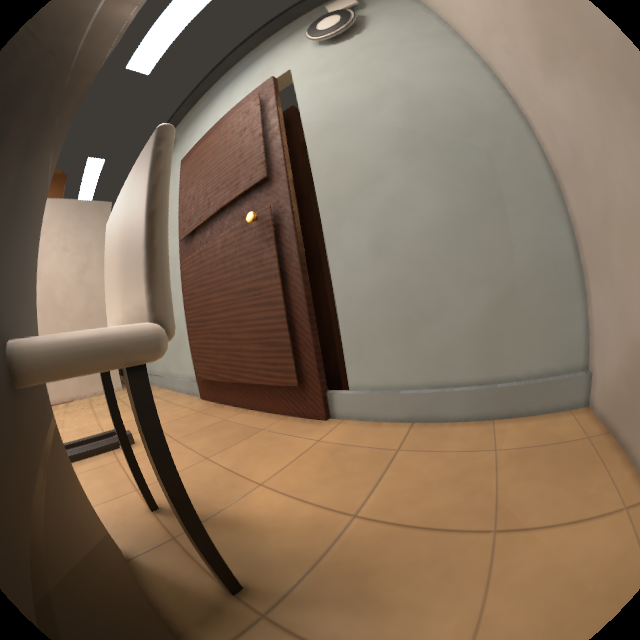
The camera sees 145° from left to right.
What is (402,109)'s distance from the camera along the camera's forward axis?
31.22 inches

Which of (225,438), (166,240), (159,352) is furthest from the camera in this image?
(225,438)

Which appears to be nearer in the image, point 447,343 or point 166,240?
point 166,240

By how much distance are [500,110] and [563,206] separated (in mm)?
459

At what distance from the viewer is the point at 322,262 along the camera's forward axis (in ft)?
4.242

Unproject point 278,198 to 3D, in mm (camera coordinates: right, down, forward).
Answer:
(-202, -592, 1120)

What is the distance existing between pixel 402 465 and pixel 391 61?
174.3 cm

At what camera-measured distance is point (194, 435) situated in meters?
1.053

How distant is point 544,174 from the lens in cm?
54.1

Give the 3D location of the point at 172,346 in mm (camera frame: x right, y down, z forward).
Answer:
(-1387, 249, 2084)

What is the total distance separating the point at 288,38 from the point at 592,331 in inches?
101.01

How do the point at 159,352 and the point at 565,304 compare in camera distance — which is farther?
the point at 565,304

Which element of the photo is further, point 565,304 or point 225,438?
point 225,438

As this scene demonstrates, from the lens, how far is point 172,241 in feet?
6.369

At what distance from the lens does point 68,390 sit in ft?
5.786

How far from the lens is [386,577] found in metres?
0.266

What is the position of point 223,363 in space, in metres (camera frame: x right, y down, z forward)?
(-0.581, 0.262, 1.426)

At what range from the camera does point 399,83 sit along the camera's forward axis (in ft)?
2.513

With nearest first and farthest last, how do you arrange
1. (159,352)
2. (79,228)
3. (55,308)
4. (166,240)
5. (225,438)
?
(159,352) < (166,240) < (225,438) < (55,308) < (79,228)

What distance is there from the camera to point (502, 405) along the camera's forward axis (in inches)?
27.58

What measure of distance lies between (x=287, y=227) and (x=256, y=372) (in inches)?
29.10

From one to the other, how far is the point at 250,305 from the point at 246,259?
237 mm

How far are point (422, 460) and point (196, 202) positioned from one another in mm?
1915
